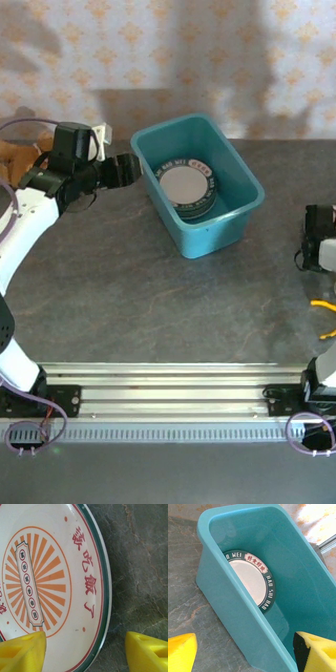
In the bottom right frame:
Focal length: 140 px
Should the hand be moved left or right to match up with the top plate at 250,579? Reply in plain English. From what I can see, right.
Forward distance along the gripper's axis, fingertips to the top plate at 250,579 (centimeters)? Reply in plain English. Estimated 28.1 centimeters.
